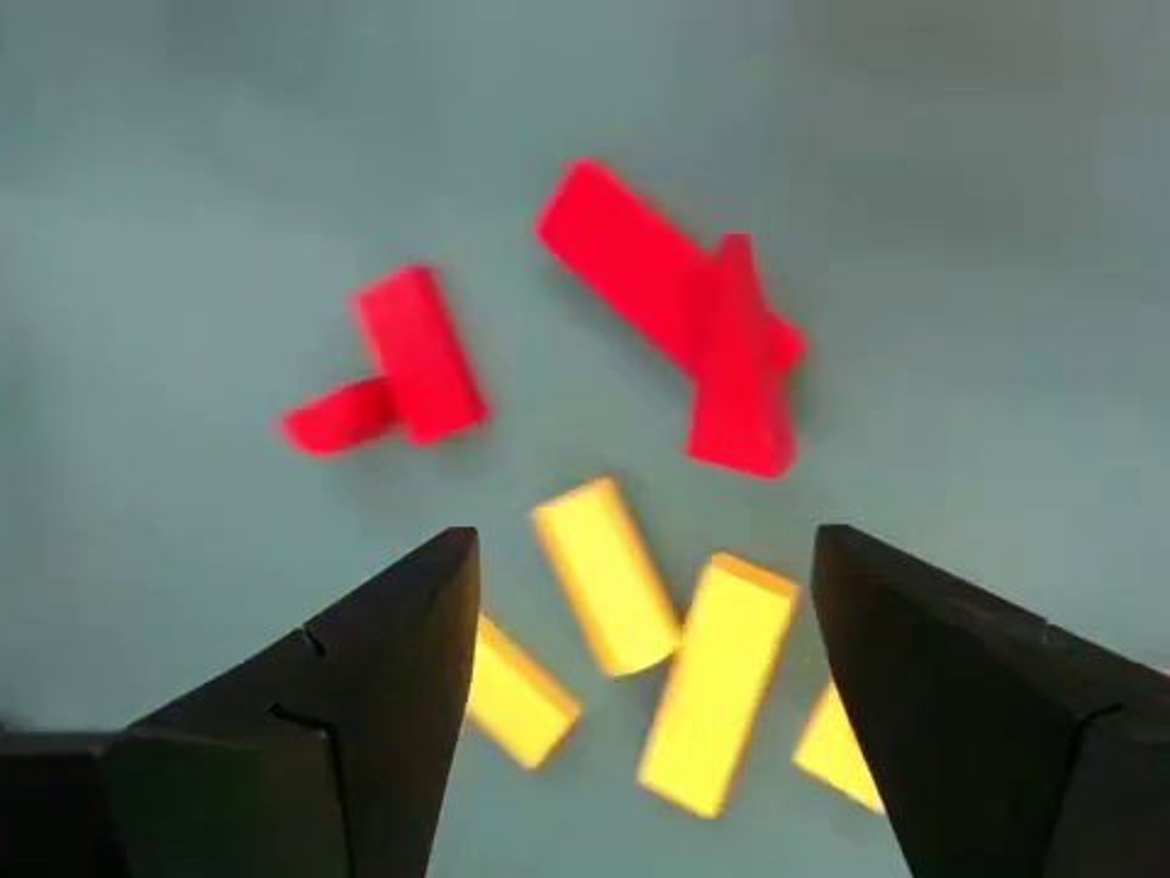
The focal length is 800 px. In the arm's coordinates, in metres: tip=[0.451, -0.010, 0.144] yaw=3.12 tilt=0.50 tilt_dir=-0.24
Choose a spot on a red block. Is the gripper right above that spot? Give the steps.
Red block: pixel (744, 430)
Where the gripper would land: (860, 388)
Error right in the picture ~ -0.024 m
Error up in the picture ~ -0.009 m
Picture right, in the arm's axes = (cos(yaw), sin(yaw)) = (cos(3.12), sin(3.12)) = (-1.000, 0.022)
Picture up, in the arm's axes = (-sin(yaw), cos(yaw)) = (-0.022, -1.000)
Move = error right * picture right + error up * picture up = -0.024 * (-1.000, 0.022) + (-0.009) * (-0.022, -1.000) = (0.024, 0.008) m
Goal = tip + move = (0.451, -0.010) + (0.024, 0.008) = (0.475, -0.002) m
Distance to move = sqrt(0.024**2 + 0.008**2) = 0.025 m
Lined up (within 0.02 m)? 0.025 >= 0.02, so no
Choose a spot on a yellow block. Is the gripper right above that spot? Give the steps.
Yellow block: pixel (744, 601)
Where the gripper would land: (860, 388)
Error right in the picture ~ -0.026 m
Error up in the picture ~ -0.068 m
Picture right, in the arm's axes = (cos(yaw), sin(yaw)) = (cos(3.12), sin(3.12)) = (-1.000, 0.022)
Picture up, in the arm's axes = (-sin(yaw), cos(yaw)) = (-0.022, -1.000)
Move = error right * picture right + error up * picture up = -0.026 * (-1.000, 0.022) + (-0.068) * (-0.022, -1.000) = (0.027, 0.067) m
Goal = tip + move = (0.451, -0.010) + (0.027, 0.067) = (0.478, 0.057) m
Distance to move = sqrt(0.027**2 + 0.067**2) = 0.072 m
Lined up (within 0.02 m)? 0.072 >= 0.02, so no
